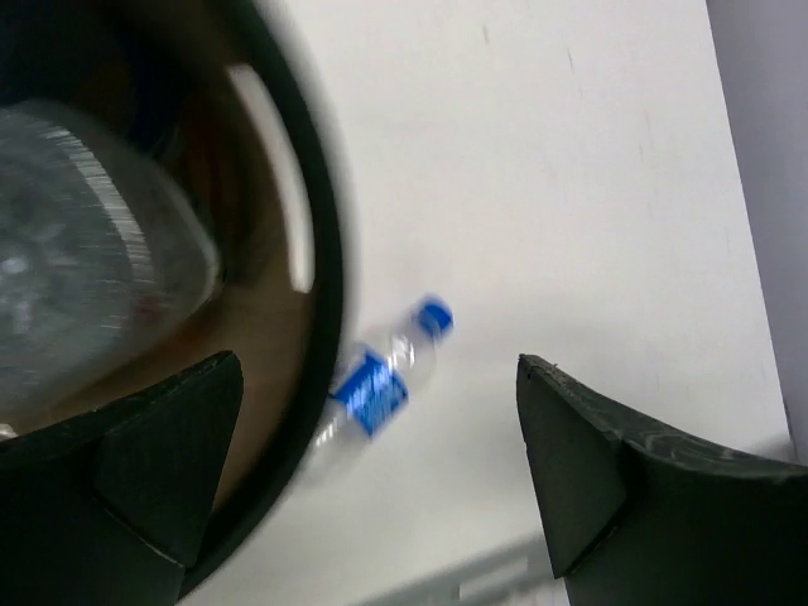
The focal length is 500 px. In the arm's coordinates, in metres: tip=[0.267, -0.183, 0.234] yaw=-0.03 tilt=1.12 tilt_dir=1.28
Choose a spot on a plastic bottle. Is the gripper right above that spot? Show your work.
Plastic bottle: pixel (355, 422)
Going straight down, the gripper lands at: (236, 377)
Error right in the picture ≈ 0.068 m
Error up in the picture ≈ -0.029 m
Picture right, in the arm's axes = (cos(yaw), sin(yaw)) = (cos(-0.03), sin(-0.03)) = (1.000, -0.030)
Picture up, in the arm's axes = (-sin(yaw), cos(yaw)) = (0.030, 1.000)
Move = error right × picture right + error up × picture up = 0.068 × (1.000, -0.030) + (-0.029) × (0.030, 1.000) = (0.067, -0.031) m
New position = tip + move = (0.267, -0.183) + (0.067, -0.031) = (0.334, -0.214) m
Distance to move = √(0.067² + (-0.031)²) = 0.074 m
Lined up (within 0.02 m)? 0.074 ≥ 0.02, so no
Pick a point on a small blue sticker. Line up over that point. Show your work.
Small blue sticker: pixel (371, 392)
Going straight down, the gripper lands at: (236, 377)
Error right in the picture ≈ 0.077 m
Error up in the picture ≈ -0.010 m
Picture right, in the arm's axes = (cos(yaw), sin(yaw)) = (cos(-0.03), sin(-0.03)) = (1.000, -0.030)
Picture up, in the arm's axes = (-sin(yaw), cos(yaw)) = (0.030, 1.000)
Move = error right × picture right + error up × picture up = 0.077 × (1.000, -0.030) + (-0.010) × (0.030, 1.000) = (0.077, -0.012) m
New position = tip + move = (0.267, -0.183) + (0.077, -0.012) = (0.344, -0.195) m
Distance to move = √(0.077² + (-0.012)²) = 0.078 m
Lined up to begin with (within 0.02 m)? 0.078 ≥ 0.02, so no
